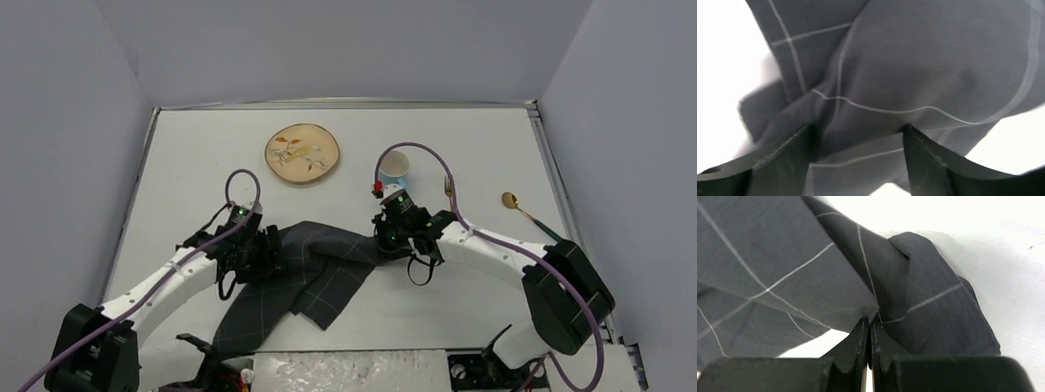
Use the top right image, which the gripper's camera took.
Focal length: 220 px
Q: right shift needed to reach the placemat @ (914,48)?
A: yes
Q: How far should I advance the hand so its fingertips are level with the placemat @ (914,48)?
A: ~2.7 centimeters
